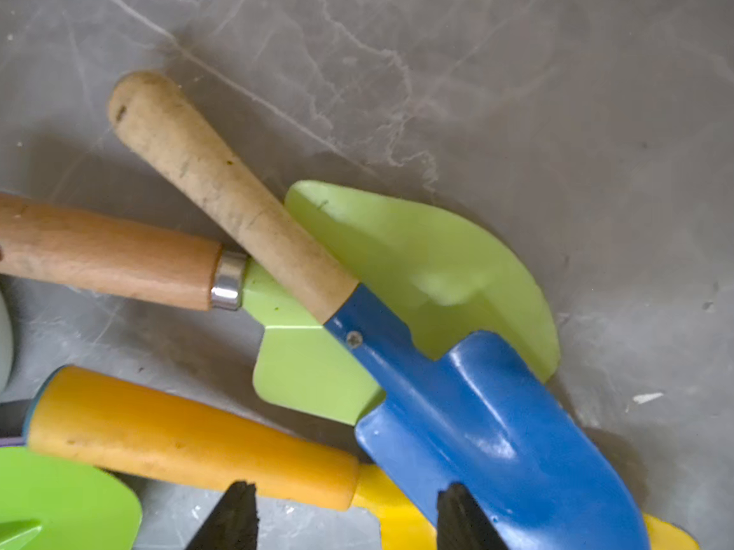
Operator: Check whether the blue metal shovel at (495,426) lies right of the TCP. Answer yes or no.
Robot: Yes
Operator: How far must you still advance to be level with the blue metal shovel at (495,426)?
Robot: Around 0.030 meters
